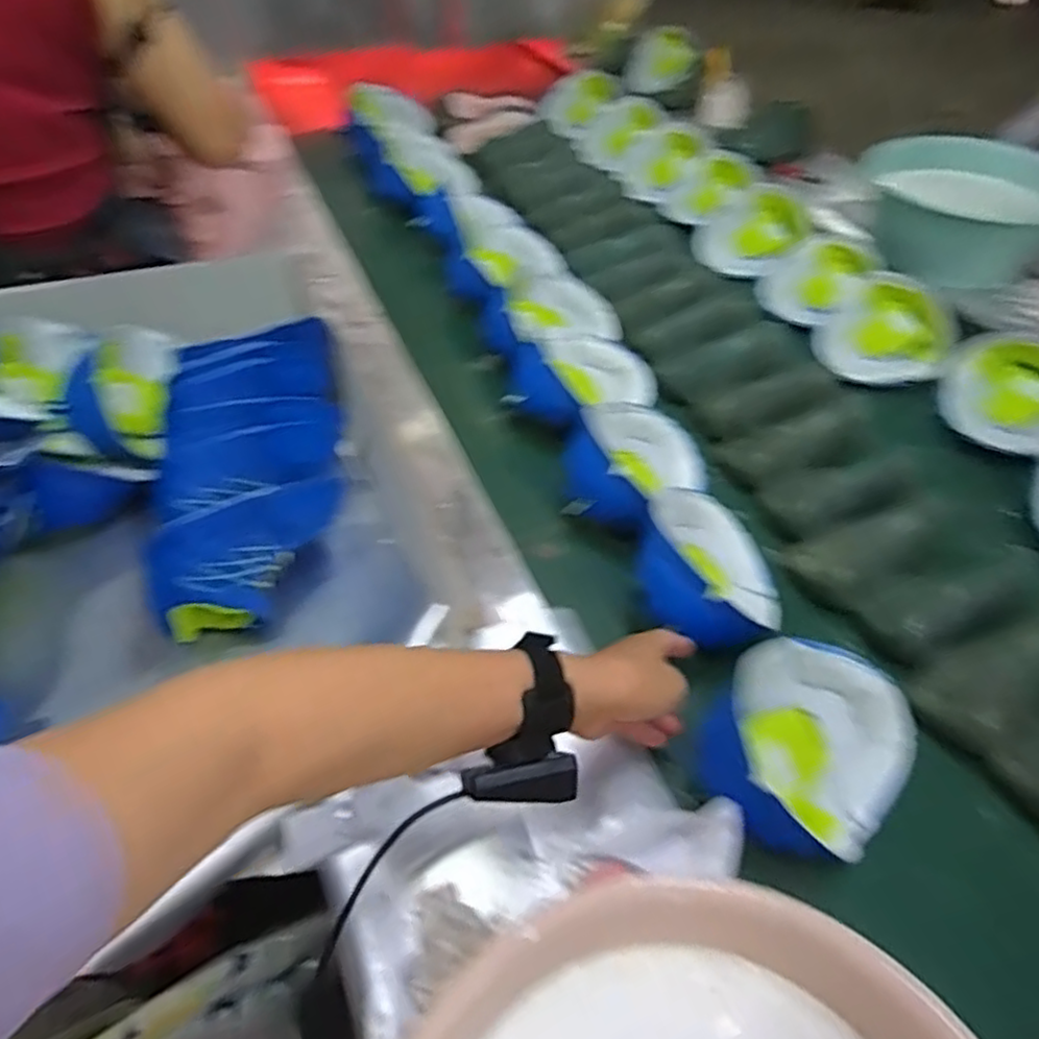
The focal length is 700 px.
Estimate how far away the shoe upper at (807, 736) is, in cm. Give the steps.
Edge pixels: (860, 658), (754, 839)
Physical size ≈ 15.9 cm
Size in the image = √((860 - 754)² + (839 - 658)²) = 210 px
Depth = focal length × physical size / size in the image = 700 × 15.9 / 210 = 53.0 cm
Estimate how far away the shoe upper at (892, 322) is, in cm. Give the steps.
Edge pixels: (812, 330), (957, 330)
Physical size ≈ 19.4 cm
Size in the image = 957 - 812 = 145 px
Depth = focal length × physical size / size in the image = 700 × 19.4 / 145 = 93.7 cm
